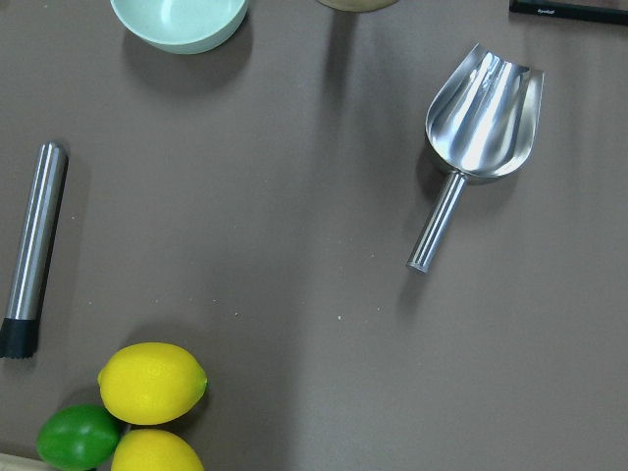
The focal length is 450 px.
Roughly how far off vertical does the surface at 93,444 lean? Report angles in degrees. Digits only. 62
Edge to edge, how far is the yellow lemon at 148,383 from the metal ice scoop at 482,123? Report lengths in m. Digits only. 0.20
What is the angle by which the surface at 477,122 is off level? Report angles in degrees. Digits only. 11
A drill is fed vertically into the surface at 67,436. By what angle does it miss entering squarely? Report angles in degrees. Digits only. 13
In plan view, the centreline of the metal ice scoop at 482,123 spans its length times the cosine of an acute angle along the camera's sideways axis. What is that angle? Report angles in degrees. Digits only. 67
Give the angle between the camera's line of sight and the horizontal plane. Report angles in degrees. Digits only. 82
